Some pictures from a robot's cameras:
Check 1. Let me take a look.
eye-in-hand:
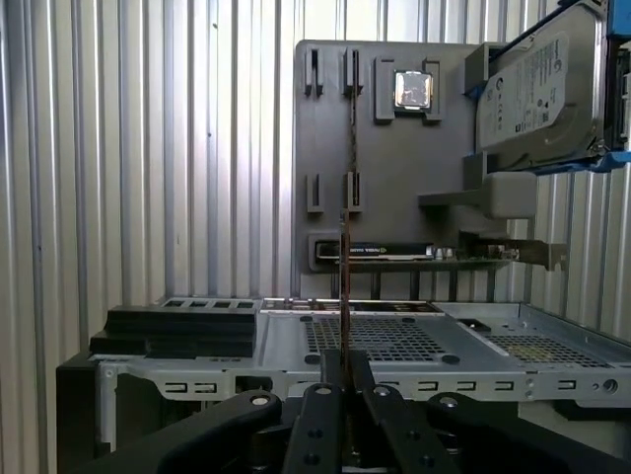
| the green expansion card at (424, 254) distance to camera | 302 mm. |
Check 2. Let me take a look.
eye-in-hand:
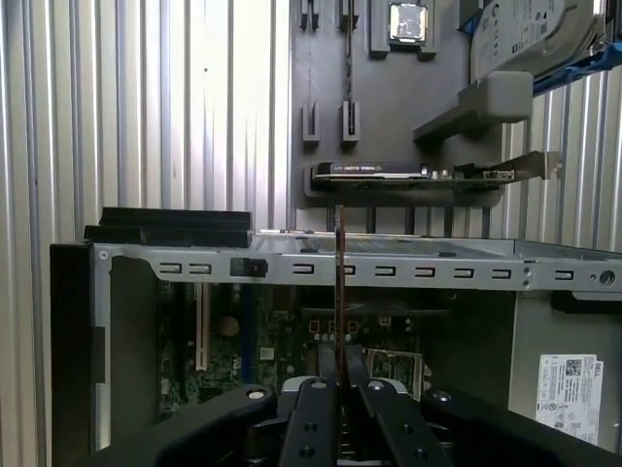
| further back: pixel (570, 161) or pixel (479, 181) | Pixel (570, 161). |
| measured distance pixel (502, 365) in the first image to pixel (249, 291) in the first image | 227 mm. |
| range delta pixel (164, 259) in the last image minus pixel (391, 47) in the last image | -160 mm. |
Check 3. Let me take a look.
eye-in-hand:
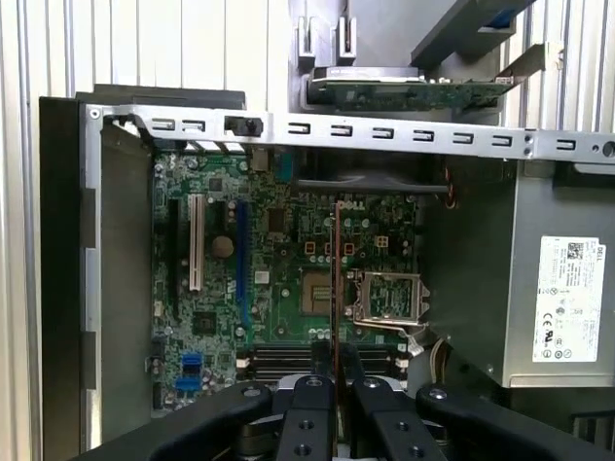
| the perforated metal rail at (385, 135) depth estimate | 203 mm. |
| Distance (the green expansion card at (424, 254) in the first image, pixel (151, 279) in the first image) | 247 mm. |
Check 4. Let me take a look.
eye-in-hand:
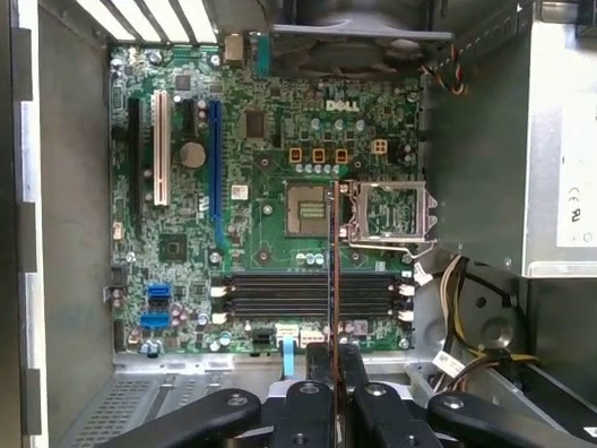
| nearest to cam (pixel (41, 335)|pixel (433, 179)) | Pixel (41, 335). |
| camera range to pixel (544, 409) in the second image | 237 mm. |
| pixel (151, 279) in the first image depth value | 364 mm. |
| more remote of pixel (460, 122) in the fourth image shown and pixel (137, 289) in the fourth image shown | Pixel (137, 289) in the fourth image shown. |
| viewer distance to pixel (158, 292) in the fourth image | 351 mm. |
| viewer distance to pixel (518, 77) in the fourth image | 231 mm. |
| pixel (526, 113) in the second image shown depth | 235 mm. |
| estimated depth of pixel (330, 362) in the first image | 146 mm. |
